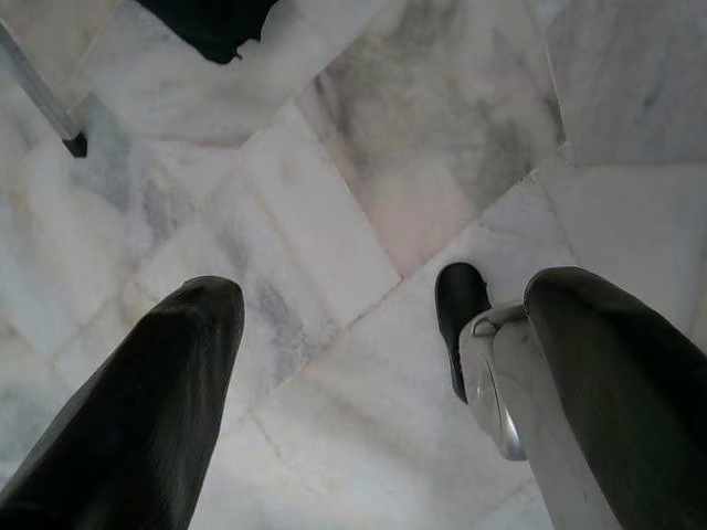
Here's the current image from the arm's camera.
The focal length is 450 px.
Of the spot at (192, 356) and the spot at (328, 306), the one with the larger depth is the spot at (328, 306).
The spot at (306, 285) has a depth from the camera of 0.650m.
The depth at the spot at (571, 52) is 0.606m.
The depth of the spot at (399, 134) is 0.631m.
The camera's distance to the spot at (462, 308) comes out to 0.582m.
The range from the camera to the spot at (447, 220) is 0.623m.
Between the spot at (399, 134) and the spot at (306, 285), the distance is 0.252m.
